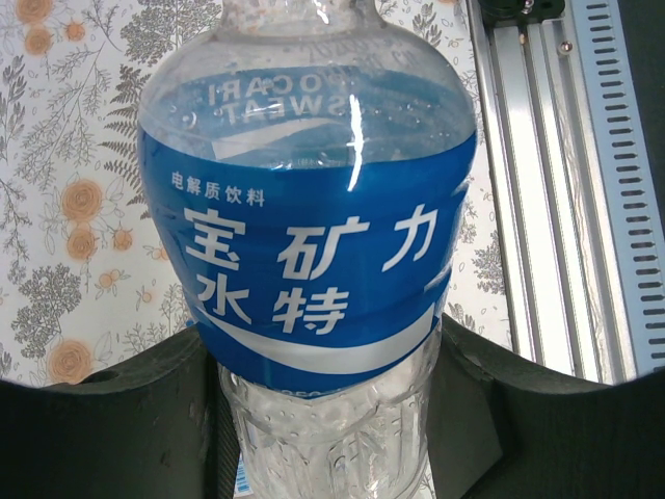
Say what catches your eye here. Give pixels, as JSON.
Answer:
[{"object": "blue-and-white label band", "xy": [312, 260]}]

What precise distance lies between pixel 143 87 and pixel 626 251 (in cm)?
45.6

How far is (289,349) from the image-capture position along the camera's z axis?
0.07 meters

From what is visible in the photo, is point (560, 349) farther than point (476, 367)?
Yes

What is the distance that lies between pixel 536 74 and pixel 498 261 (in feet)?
0.57

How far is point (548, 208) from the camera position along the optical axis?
34.5cm

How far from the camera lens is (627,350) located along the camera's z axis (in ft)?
1.06

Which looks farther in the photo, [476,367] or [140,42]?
[140,42]

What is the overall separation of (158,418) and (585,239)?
367 mm

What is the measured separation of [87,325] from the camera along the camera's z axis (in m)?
0.36

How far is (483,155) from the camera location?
355 mm

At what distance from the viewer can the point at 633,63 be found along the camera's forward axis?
357 millimetres

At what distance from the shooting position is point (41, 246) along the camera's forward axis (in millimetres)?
372

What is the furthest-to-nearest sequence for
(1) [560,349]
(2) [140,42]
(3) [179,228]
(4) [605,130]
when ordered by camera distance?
(2) [140,42], (4) [605,130], (1) [560,349], (3) [179,228]

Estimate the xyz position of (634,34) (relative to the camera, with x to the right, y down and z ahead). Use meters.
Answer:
(0.273, -0.193, 0.361)

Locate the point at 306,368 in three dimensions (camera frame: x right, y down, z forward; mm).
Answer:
(-4, 20, 67)

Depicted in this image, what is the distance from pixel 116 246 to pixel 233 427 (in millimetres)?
310

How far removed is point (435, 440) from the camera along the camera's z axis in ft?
0.35
